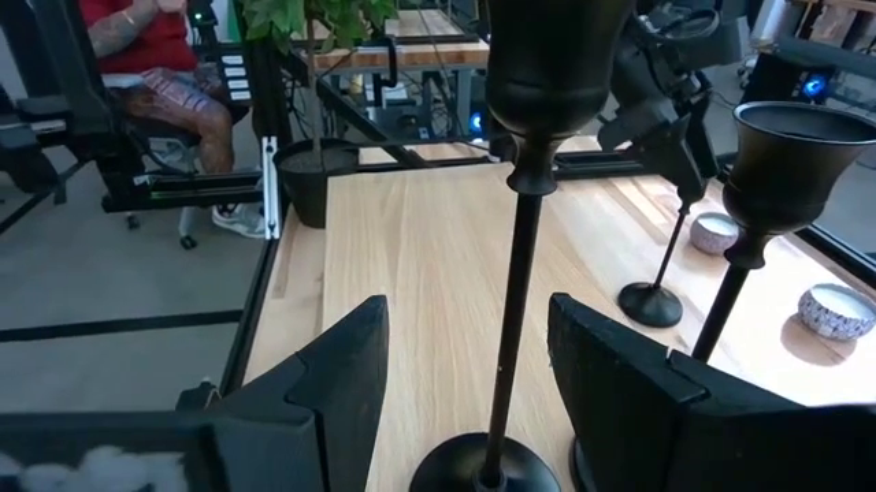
the candle stick holder at (804, 141) depth - 10.9cm.
Gripper-view vertical move to the candle stick holder at (804, 141) - Up.
lateral correction for the candle stick holder at (804, 141) - Right 8.0cm.
